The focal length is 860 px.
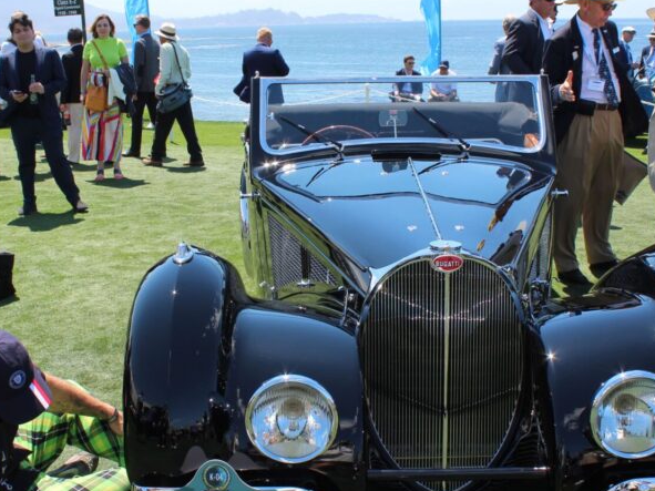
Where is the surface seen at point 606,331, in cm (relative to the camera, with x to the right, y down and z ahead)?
(96, 30, 297)

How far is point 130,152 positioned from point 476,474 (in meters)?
10.9

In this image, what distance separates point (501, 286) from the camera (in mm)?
3075

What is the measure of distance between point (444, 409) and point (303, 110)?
92.9 inches

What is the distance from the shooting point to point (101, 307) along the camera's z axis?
6.00 meters

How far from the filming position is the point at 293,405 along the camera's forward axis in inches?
108

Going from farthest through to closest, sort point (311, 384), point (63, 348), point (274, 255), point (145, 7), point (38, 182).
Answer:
1. point (145, 7)
2. point (38, 182)
3. point (63, 348)
4. point (274, 255)
5. point (311, 384)

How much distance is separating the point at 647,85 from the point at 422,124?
10695mm

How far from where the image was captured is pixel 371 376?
3.10 meters

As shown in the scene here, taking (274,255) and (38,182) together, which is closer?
(274,255)

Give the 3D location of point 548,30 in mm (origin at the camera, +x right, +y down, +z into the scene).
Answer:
(1862, -1816, 7258)

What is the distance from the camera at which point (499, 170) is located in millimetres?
4190

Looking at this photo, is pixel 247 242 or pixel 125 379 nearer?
pixel 125 379

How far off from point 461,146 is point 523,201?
69cm

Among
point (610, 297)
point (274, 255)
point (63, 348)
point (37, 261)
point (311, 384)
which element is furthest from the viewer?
point (37, 261)

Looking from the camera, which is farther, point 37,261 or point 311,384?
point 37,261

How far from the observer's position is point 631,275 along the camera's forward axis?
3.40 m

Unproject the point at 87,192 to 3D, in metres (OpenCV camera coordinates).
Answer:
(-2.84, -0.63, 10.12)

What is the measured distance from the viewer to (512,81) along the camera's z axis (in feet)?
15.9

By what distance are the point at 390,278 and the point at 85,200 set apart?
725cm

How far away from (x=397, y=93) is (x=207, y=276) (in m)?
2.29

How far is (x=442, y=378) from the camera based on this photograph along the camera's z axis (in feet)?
10.0

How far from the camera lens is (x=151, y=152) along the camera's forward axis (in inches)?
481
